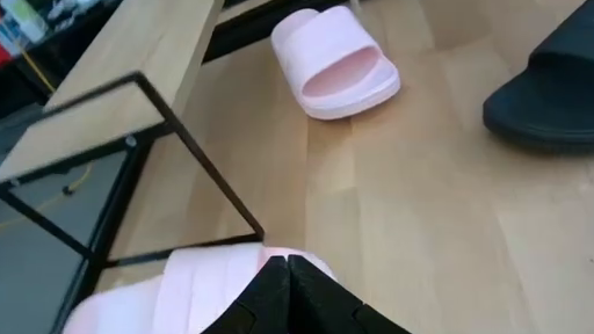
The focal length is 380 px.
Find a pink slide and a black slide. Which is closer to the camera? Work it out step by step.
Pink slide: at (340, 73), depth ≈ 38.7 cm
Black slide: at (552, 111), depth ≈ 25.7 cm
Comparison: 25.7 < 38.7
Closer: black slide
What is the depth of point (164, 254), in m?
0.39
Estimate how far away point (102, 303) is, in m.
0.34
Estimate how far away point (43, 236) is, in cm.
237.8
